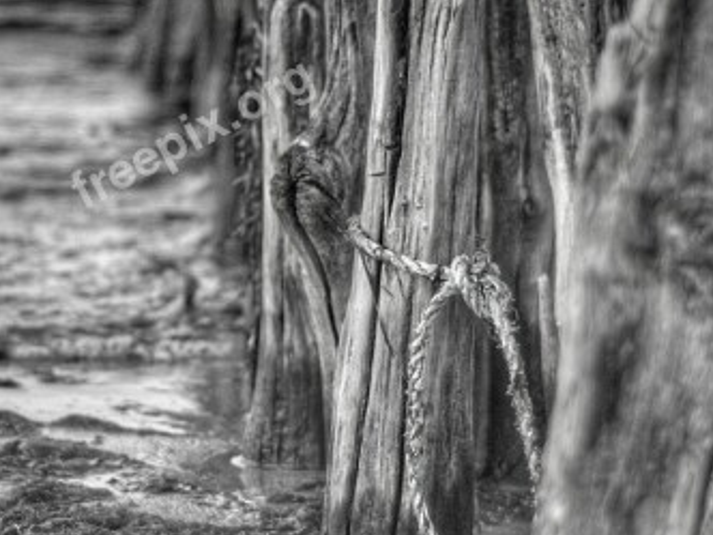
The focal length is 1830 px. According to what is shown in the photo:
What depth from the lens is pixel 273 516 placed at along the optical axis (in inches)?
206

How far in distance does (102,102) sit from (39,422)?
5253 mm

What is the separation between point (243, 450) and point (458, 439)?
4.10ft

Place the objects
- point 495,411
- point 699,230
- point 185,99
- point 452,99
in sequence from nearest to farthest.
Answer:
point 699,230 < point 452,99 < point 495,411 < point 185,99

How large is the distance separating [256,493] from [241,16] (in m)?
2.47

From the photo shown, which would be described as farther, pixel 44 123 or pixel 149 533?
pixel 44 123

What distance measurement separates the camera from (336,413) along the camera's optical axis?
15.5 ft

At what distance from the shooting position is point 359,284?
15.3ft

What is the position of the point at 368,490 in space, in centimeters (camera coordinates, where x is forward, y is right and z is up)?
(466, 3, -56)

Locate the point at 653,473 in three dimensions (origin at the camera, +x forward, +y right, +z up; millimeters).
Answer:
(3389, 539, -374)

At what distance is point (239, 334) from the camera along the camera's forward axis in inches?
277

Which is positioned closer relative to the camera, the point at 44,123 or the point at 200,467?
the point at 200,467

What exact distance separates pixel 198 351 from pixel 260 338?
1.31 metres

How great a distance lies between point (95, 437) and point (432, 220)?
6.22 feet

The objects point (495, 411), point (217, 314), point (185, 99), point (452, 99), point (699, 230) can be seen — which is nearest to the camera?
point (699, 230)

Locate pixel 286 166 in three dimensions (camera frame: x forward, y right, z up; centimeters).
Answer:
(494, -19, 27)

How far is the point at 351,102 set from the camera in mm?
5071

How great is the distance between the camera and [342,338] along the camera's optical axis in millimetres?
4793

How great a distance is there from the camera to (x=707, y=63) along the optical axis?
3.30 metres

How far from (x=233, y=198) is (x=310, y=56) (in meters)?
2.24

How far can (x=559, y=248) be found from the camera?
4.69 metres

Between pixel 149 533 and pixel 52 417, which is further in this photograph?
pixel 52 417

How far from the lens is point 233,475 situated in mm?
5581
